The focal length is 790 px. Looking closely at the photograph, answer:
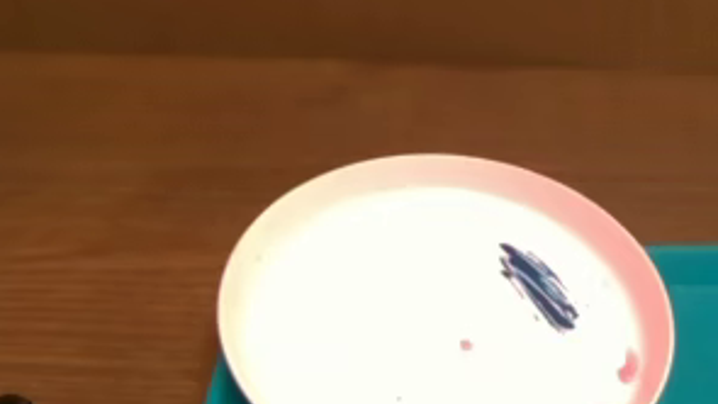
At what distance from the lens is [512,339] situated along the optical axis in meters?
0.338

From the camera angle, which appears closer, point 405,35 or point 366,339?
point 366,339

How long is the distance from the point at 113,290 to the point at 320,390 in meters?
0.124

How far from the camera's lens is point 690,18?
0.577 meters

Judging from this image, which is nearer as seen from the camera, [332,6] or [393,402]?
[393,402]

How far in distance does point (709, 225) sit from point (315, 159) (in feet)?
0.751

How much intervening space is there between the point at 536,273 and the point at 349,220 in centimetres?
9.2

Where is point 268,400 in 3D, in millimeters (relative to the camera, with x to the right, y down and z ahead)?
(-33, 74, 304)

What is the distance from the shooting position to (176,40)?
64.1 cm

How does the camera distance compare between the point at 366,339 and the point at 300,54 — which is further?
the point at 300,54

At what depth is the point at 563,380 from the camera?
31.7 cm

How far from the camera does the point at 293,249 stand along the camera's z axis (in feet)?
1.188

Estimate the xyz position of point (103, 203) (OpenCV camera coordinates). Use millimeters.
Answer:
(-138, 0, 445)

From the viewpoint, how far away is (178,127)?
20.36 inches

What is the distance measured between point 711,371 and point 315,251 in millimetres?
180

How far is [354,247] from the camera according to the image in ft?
1.230

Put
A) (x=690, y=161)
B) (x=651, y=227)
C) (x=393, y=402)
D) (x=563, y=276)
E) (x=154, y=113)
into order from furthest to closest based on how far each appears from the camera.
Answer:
(x=154, y=113) → (x=690, y=161) → (x=651, y=227) → (x=563, y=276) → (x=393, y=402)

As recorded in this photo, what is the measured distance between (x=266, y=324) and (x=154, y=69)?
12.65 inches

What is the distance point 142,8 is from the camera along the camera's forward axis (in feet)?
2.067

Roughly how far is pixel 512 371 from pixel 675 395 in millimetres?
67

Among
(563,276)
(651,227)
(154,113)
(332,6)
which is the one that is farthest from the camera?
(332,6)

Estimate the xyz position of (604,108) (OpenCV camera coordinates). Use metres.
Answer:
(0.170, -0.065, 0.530)

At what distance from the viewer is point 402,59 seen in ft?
2.016
